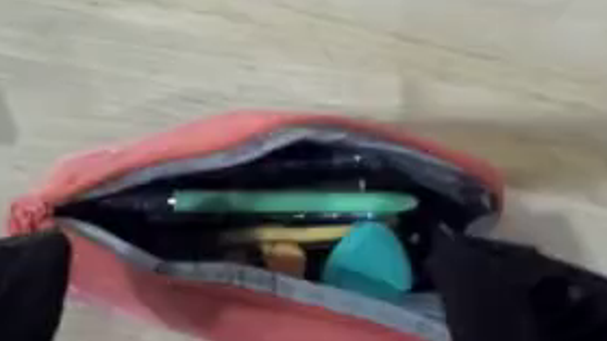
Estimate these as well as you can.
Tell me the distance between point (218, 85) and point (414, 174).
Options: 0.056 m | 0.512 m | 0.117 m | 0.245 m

0.117 m

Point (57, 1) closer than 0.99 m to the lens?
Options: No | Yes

Yes

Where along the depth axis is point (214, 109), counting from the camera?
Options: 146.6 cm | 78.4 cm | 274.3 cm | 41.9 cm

41.9 cm

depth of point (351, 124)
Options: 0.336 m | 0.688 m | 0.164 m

0.336 m

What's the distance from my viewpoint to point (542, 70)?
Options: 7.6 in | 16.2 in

16.2 in

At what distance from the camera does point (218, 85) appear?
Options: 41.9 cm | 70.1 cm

41.9 cm

